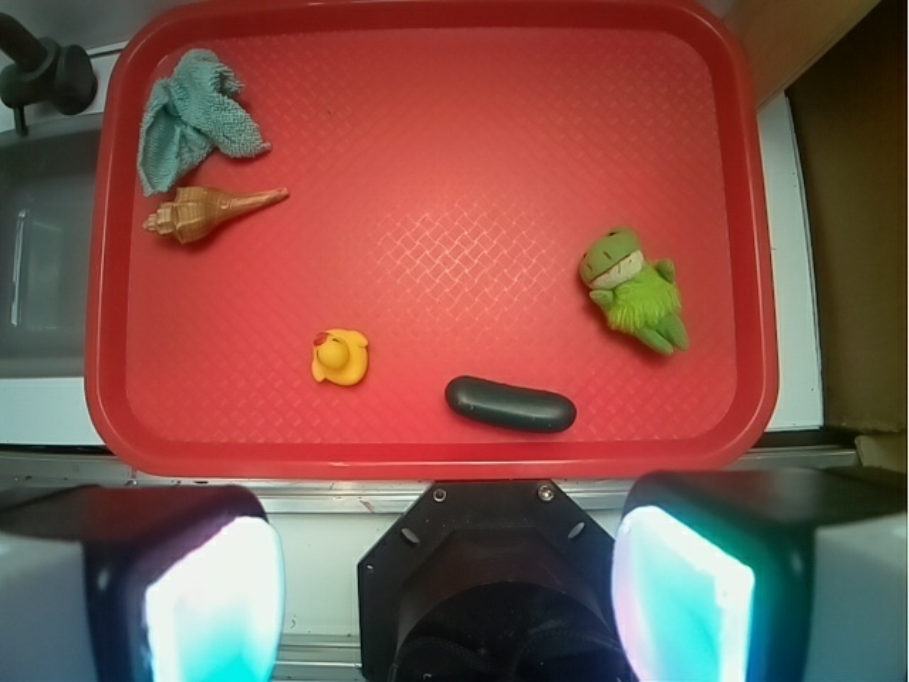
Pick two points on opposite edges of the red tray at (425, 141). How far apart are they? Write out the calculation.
True span: about 46.7 cm
Edges: (93, 240), (766, 240)
Apparent span = 766 - 93 = 673 px
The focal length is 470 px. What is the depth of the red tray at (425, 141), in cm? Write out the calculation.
Depth = focal length * true span / apparent span = 470 * 46.7 / 673 = 32.6 cm
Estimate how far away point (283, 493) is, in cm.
32.4
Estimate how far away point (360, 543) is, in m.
0.322
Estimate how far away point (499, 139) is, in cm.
33.1
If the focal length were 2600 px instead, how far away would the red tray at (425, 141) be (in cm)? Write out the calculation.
Depth = focal length * true span / apparent span = 2600 * 46.7 / 673 = 180.4 cm
